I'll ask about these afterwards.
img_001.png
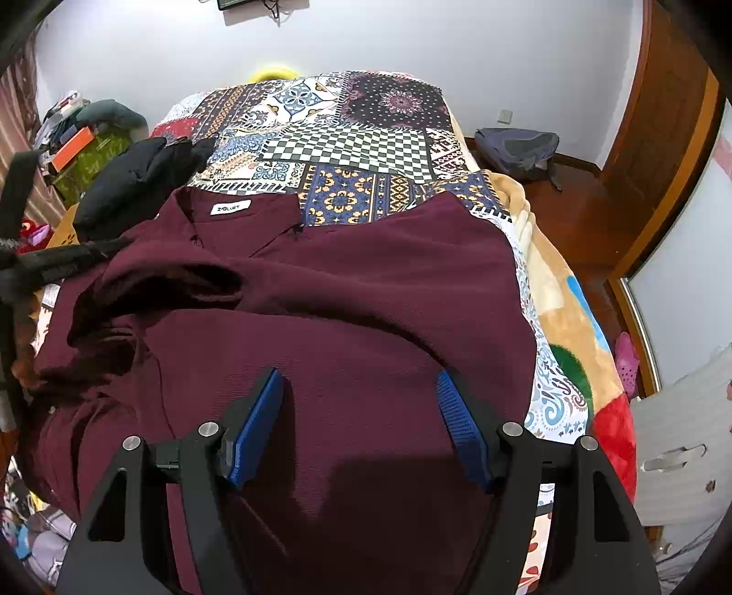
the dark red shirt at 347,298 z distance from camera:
13 cm
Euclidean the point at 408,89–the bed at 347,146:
32 cm
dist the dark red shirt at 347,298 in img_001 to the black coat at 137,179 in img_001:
39 cm
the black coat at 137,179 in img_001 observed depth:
29 cm
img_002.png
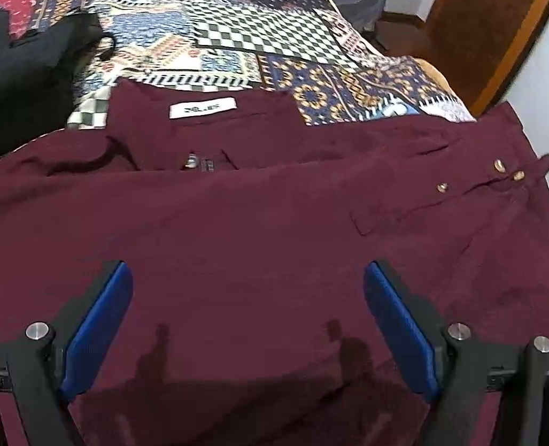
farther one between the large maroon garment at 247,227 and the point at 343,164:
the point at 343,164
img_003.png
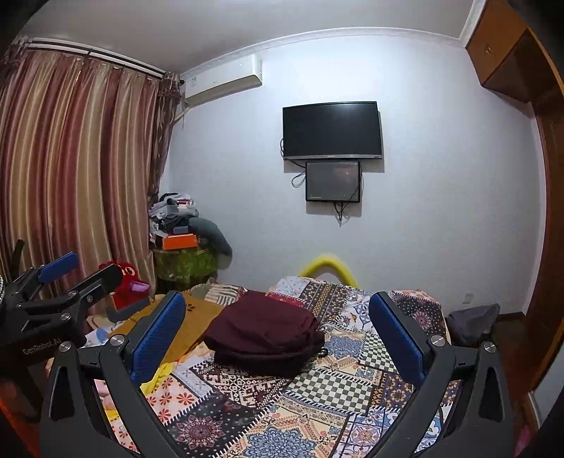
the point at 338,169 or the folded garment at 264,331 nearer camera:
the folded garment at 264,331
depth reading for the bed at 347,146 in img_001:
43 cm
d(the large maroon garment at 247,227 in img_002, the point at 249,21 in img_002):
36 cm
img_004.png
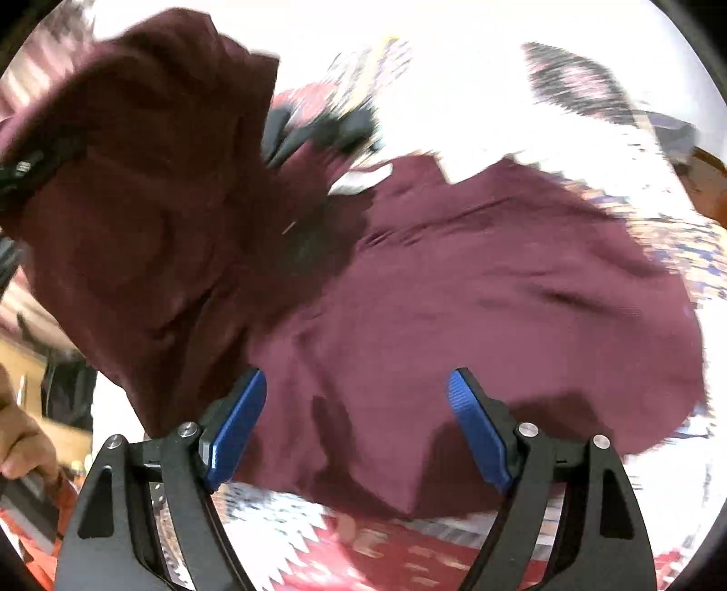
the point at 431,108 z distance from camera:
27 cm
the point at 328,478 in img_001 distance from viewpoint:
9 cm
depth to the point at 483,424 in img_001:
7 cm
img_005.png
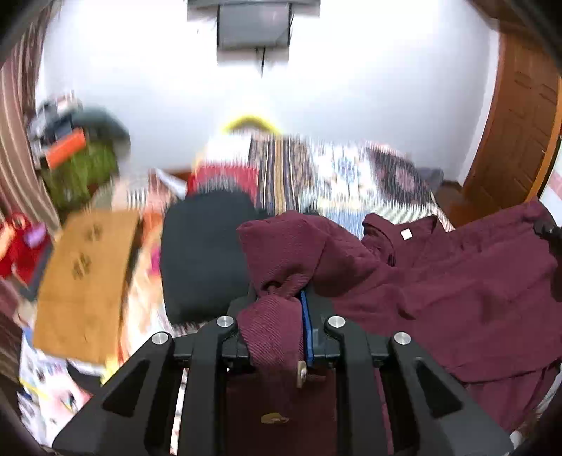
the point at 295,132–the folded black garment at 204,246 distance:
123 cm
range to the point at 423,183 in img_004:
24 cm
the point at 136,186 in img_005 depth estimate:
72 cm
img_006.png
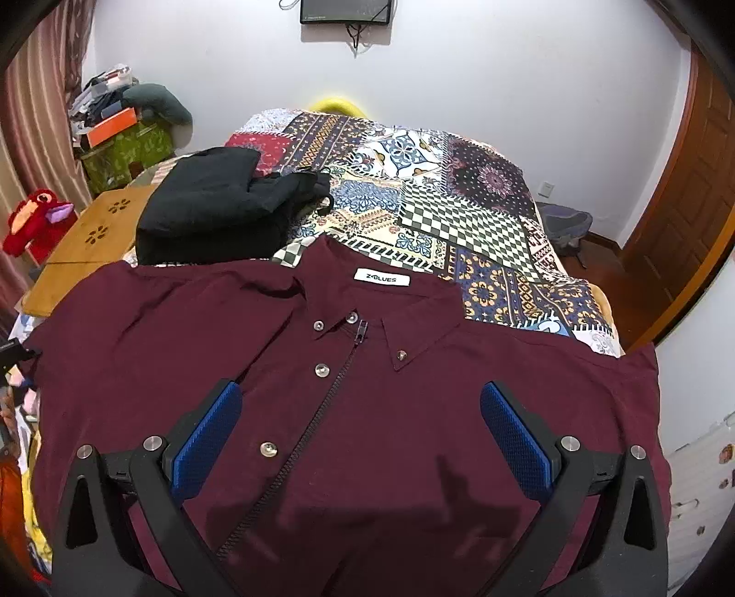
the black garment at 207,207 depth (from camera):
29 cm
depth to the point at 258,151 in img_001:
38 cm
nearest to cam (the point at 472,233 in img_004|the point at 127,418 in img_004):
the point at 472,233 in img_004
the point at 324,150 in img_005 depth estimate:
63 cm
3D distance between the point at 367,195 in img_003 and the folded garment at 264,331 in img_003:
128 cm
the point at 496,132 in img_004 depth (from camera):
23 cm
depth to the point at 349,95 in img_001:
52 cm
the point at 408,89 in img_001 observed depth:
55 cm
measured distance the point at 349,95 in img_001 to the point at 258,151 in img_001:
32 cm
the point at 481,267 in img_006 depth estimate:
39 cm
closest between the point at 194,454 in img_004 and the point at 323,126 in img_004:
the point at 194,454 in img_004
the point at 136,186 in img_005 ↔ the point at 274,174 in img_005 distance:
60 cm
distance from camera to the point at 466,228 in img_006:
46 cm
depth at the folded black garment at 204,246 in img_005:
30 cm
